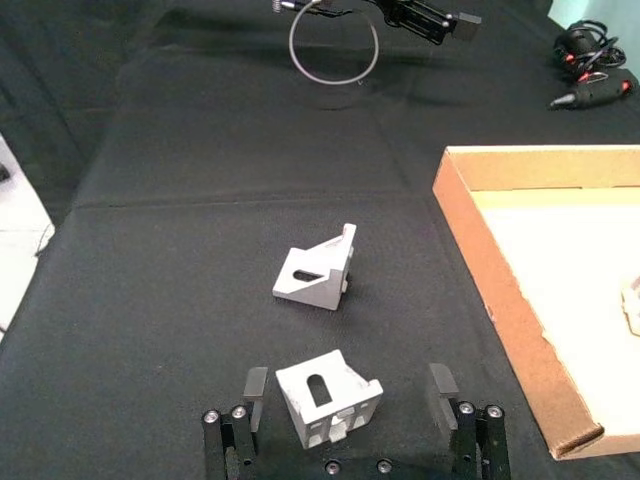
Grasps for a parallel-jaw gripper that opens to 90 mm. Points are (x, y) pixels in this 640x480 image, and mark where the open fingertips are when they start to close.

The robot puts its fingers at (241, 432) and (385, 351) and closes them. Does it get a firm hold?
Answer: Yes

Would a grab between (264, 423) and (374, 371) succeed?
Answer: Yes

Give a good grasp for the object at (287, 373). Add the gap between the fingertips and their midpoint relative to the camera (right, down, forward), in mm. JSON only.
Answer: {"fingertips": [[266, 420], [371, 372]], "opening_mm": 57, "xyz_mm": [1, 75, 191]}

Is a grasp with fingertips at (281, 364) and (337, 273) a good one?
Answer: No

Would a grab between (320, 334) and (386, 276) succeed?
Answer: No

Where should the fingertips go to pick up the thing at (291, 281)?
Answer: [[303, 329], [338, 231]]

